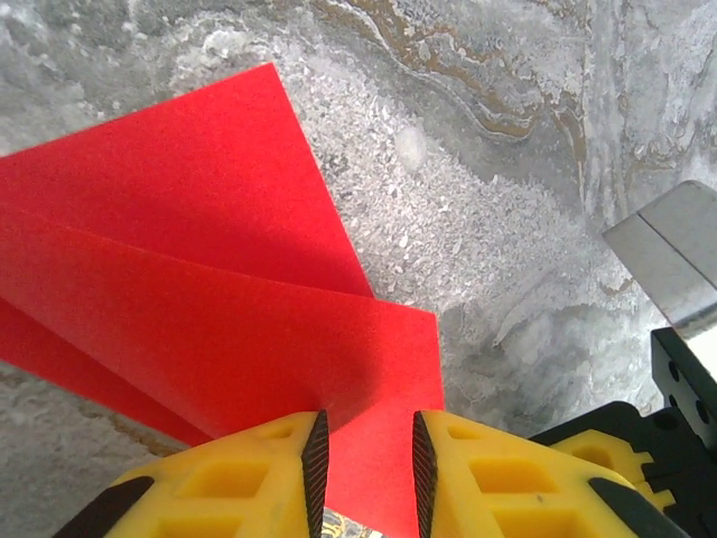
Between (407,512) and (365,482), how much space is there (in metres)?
0.02

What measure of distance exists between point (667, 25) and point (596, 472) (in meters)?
0.27

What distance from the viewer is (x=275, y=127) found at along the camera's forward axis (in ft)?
0.31

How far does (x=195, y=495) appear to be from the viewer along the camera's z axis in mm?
62

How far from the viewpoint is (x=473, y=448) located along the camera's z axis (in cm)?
7.2

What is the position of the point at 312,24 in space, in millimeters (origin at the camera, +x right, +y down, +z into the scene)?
(-12, -59, 105)

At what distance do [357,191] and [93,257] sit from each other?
6.3cm

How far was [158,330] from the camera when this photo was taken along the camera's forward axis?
8.0 centimetres

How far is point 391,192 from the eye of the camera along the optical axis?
12.2cm

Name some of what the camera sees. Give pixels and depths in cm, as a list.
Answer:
- red sheet [225,291]: 8.6 cm

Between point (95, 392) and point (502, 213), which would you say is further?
point (502, 213)

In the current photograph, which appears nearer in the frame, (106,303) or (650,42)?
(106,303)

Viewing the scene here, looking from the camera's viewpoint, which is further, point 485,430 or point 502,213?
point 502,213

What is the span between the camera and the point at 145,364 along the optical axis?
0.260 feet

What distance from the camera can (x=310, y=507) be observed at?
0.07 m

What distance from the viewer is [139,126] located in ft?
0.26

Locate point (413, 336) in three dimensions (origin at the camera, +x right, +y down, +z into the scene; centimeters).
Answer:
(1.3, 1.7, 11.3)

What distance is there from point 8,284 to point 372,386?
74 mm
